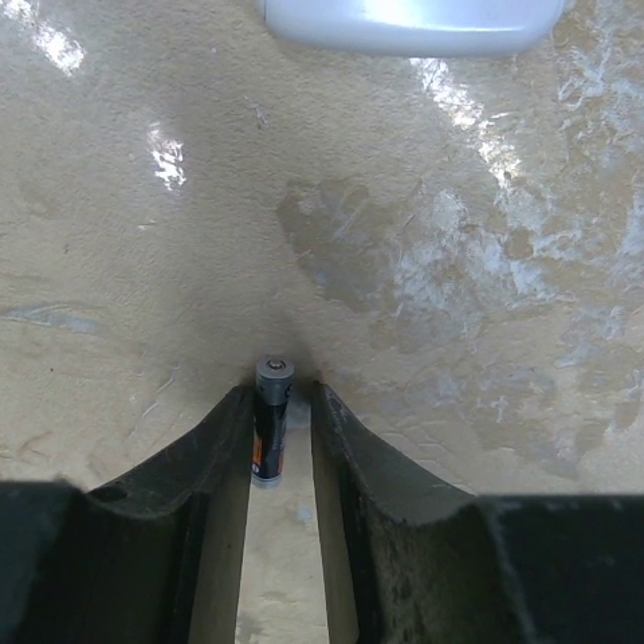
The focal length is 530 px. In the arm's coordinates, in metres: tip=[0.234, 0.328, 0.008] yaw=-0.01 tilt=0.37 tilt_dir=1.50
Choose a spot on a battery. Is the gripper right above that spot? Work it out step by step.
Battery: pixel (274, 374)
Where the gripper would land: (278, 393)
Offset right in the picture ≈ -0.001 m
Offset up in the picture ≈ 0.009 m
Picture right, in the arm's axes = (cos(yaw), sin(yaw)) = (cos(-0.01), sin(-0.01)) = (1.000, -0.010)
Picture up, in the arm's axes = (-sin(yaw), cos(yaw)) = (0.010, 1.000)
Move = offset right × picture right + offset up × picture up = -0.001 × (1.000, -0.010) + 0.009 × (0.010, 1.000) = (-0.001, 0.009) m
Target = tip + move = (0.234, 0.328) + (-0.001, 0.009) = (0.233, 0.337) m
Distance to move = √((-0.001)² + 0.009²) = 0.009 m
Lined up (within 0.02 m)? 0.009 < 0.02, so yes
